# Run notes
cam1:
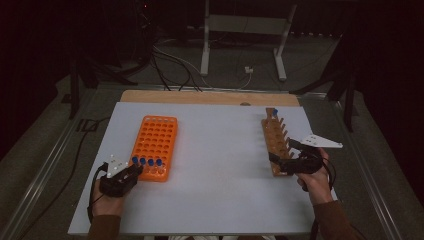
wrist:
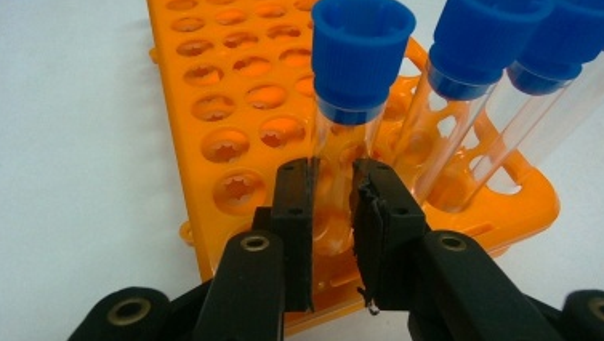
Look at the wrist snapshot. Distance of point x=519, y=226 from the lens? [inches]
Roughly 4.6 in
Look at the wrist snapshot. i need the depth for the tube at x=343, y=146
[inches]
Roughly 3.0 in
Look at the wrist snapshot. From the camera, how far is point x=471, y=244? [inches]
Roughly 2.8 in
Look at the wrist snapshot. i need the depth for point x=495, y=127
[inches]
Roughly 3.6 in
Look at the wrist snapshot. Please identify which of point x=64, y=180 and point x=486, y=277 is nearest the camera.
Point x=486, y=277
